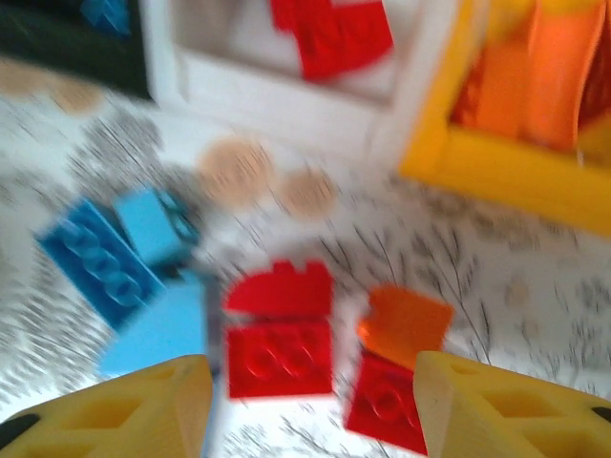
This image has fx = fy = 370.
Point (325, 157) and point (482, 69): which of them is farther from the lens?
point (325, 157)
How far from the camera would you say the orange lego @ (406, 320) is in cm?
16.4
Judging from the image, how far is point (325, 157) from the orange lego @ (406, 320) in cm?
9.5
the depth at point (39, 318) in cm?
19.4
Is point (284, 21) in front of point (249, 385), as seen from the camera?
No.
Next: depth of point (83, 367) minus depth of point (170, 431). Report lengths in cm.
12.0
